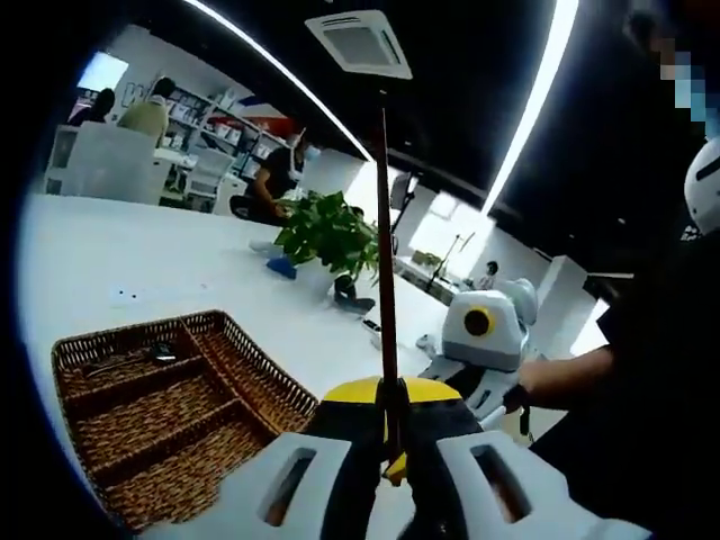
Q: is the spot at (485, 99) behind the spot at (525, 127) depth-wise
True or false?
A: true
Q: Is the spot at (539, 189) more in the foreground than the spot at (332, 299)? True or false?
A: false
Q: What is the depth value of the spot at (210, 114) (feet)? Leave out the unit.
A: 8.8
